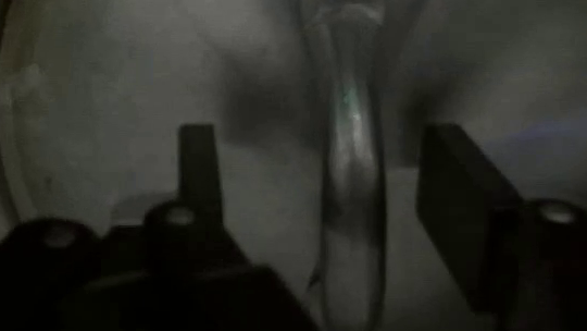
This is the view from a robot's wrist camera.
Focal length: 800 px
Check whether the distance from the camera to the lid at (149, 23) is below 100 mm. (Y/N)
=> N
Check whether the distance from the camera to the point at (506, 70) is below 200 mm. (Y/N)
=> Y
Check whether the distance from the camera to the point at (14, 216) is below 100 mm. (Y/N)
=> N
Check whether the distance from the camera to the point at (428, 206) is below 80 mm. (Y/N)
=> N
Check whether the distance from the camera to the point at (415, 115) is below 300 mm. (Y/N)
=> Y
